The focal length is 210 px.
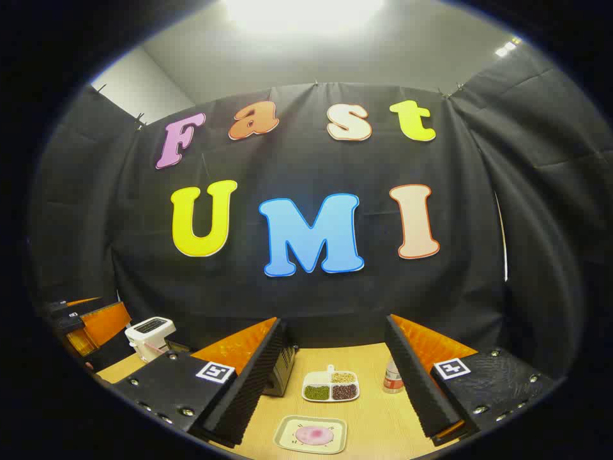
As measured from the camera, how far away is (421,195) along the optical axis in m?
0.661

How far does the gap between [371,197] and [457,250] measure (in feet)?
1.329

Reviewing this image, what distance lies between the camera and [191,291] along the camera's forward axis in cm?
72.2

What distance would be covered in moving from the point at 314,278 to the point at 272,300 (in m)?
0.188

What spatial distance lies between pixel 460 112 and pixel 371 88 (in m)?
0.488

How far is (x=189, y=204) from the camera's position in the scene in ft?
2.521

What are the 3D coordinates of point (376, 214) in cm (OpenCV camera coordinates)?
(24.4, -6.1, 68.4)

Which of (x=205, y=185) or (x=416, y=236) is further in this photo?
(x=205, y=185)

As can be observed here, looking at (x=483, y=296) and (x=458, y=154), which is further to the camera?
(x=458, y=154)

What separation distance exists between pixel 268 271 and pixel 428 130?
95.6 centimetres

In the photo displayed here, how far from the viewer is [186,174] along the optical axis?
30.92 inches

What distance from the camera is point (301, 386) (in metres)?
0.442

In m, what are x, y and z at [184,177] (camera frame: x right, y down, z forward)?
(-0.560, -0.266, 0.779)

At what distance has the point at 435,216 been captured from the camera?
2.116 ft

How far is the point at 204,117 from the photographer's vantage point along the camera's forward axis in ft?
2.747

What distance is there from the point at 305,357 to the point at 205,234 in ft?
2.184

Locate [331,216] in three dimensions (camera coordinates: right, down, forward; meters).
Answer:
(0.085, -0.052, 0.706)

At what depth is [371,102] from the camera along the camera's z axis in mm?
770

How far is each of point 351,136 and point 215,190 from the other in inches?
24.08

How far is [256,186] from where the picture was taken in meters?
0.764
